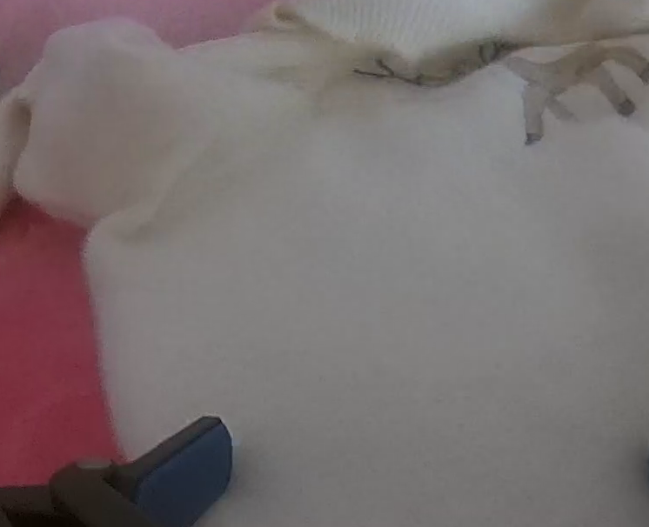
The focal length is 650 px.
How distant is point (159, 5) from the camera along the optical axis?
431 millimetres

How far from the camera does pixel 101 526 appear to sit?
7.9 cm

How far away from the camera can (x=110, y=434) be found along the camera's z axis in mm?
169

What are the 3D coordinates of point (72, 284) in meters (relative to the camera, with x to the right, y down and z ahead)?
(-0.100, 0.008, 0.242)

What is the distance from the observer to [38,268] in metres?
0.259

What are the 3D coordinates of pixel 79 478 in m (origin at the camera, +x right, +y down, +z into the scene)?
(-0.039, 0.032, 0.092)

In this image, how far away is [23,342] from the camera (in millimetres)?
216

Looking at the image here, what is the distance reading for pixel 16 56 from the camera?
1.305 ft

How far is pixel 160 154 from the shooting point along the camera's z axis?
0.839 feet

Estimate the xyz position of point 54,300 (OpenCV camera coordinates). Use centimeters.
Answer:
(-10.5, 1.3, 23.6)

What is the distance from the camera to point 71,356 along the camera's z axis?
0.670 ft

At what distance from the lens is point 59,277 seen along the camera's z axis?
24.9 cm
